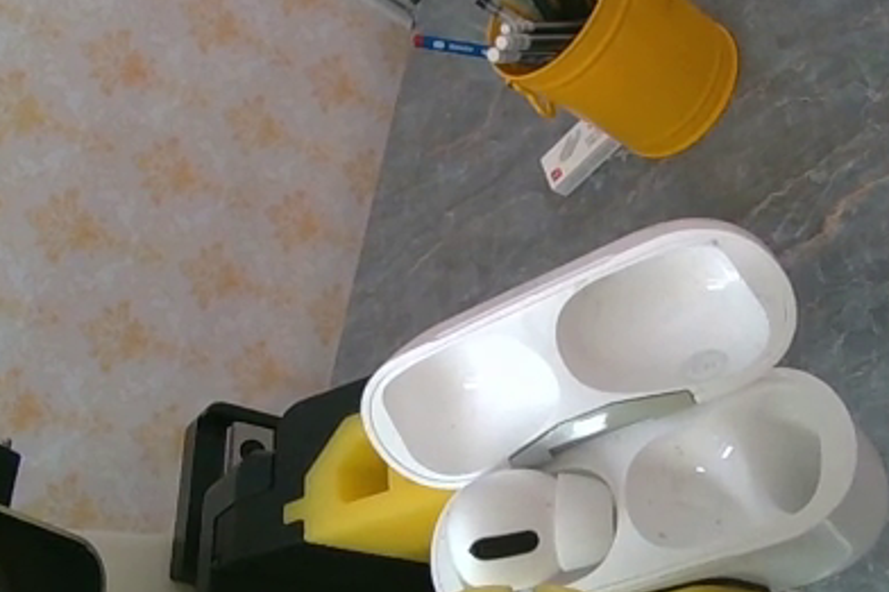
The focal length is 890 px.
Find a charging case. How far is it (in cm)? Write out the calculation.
Pixel: (749, 479)
Edges: (544, 274), (684, 582)
Span in pixels = √((684 - 544)² + (582 - 274)²) = 338 px
Physical span ≈ 4.1 cm
Depth = focal length · physical span / span in pixels = 890 · 4.1 / 338 = 10.8 cm
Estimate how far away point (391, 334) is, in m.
0.705
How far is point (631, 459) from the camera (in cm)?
11.3
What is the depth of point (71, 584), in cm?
12.7
